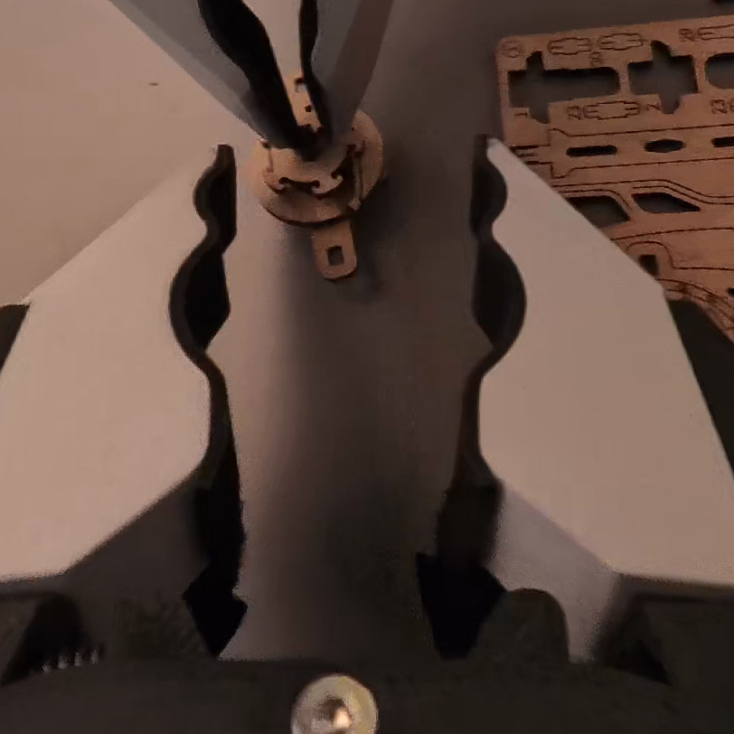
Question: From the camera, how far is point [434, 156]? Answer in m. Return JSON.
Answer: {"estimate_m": 0.165}

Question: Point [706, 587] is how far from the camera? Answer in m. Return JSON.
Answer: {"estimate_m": 0.068}

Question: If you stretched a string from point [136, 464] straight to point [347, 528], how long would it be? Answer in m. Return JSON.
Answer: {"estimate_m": 0.083}

